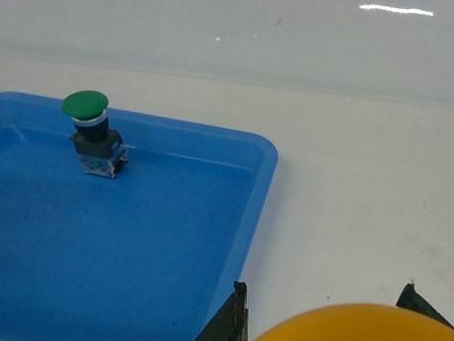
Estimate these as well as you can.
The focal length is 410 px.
the tray observed depth (centimetres) = 31.5
the green button span across (centimetres) = 3.7
the tray at (88,274)–the green button at (86,104) distance (centimetres) = 14.3
